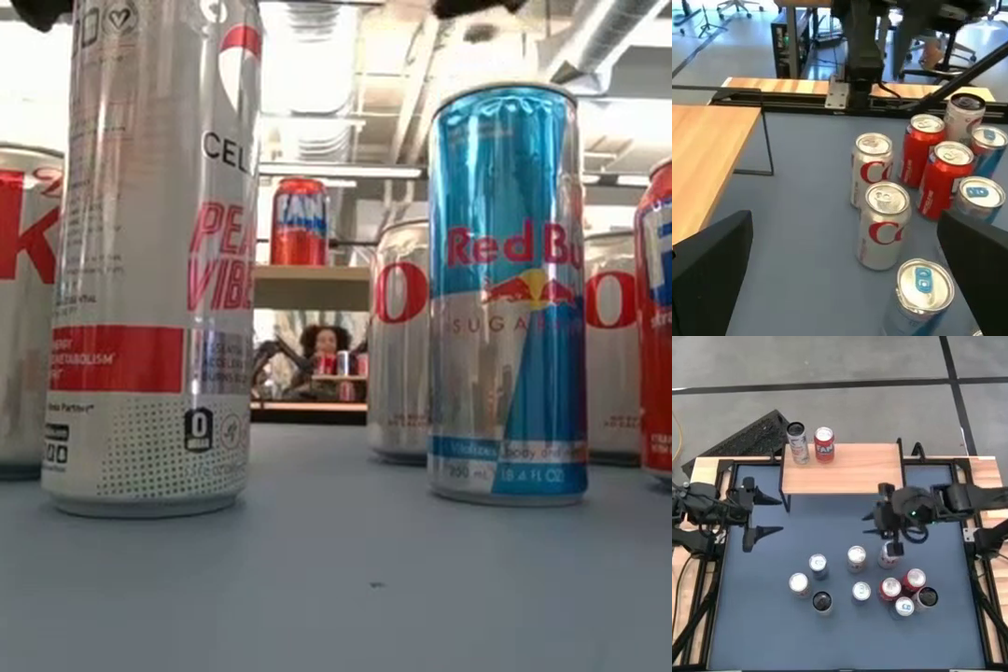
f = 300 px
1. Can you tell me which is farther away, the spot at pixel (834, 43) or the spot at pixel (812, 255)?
the spot at pixel (834, 43)
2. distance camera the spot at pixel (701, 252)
approx. 0.069m
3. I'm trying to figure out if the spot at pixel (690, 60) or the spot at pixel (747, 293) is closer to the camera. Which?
the spot at pixel (747, 293)
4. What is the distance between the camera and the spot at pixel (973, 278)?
approx. 0.089m
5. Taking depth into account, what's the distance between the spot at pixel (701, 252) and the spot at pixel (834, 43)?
approx. 3.313m
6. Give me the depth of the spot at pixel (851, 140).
approx. 0.688m
